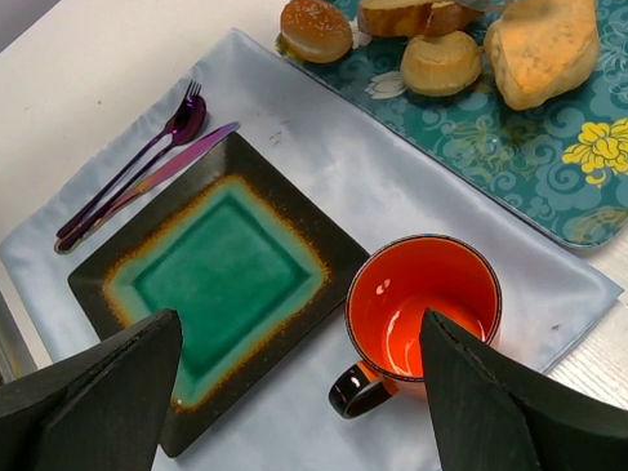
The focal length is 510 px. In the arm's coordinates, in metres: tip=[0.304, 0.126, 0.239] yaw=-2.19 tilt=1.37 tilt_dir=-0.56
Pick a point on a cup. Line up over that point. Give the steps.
Cup: pixel (422, 271)
Where the gripper would land: (405, 436)
Error right in the image ~ 0.025 m
Error up in the image ~ 0.095 m
Image right, in the arm's axes = (cos(yaw), sin(yaw)) = (cos(-2.19), sin(-2.19)) = (-0.580, -0.814)
Image up, in the arm's axes = (-sin(yaw), cos(yaw)) = (0.814, -0.580)
Move = error right * image right + error up * image up = 0.025 * (-0.580, -0.814) + 0.095 * (0.814, -0.580) = (0.063, -0.075) m
Target = tip + move = (0.304, 0.126) + (0.063, -0.075) = (0.367, 0.051) m
Distance to move = sqrt(0.063**2 + (-0.075)**2) = 0.098 m
Lined up to begin with (within 0.02 m)? 0.098 >= 0.02, so no
